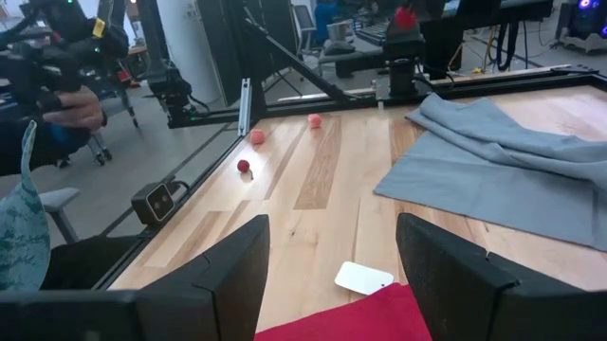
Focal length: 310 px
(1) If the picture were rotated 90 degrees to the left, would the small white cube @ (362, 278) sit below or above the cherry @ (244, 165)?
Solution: Above.
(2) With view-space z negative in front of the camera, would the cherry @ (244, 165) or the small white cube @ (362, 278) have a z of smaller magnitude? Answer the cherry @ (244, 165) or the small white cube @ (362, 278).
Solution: The small white cube.
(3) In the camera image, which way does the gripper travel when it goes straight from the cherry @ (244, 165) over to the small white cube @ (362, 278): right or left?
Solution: Right.
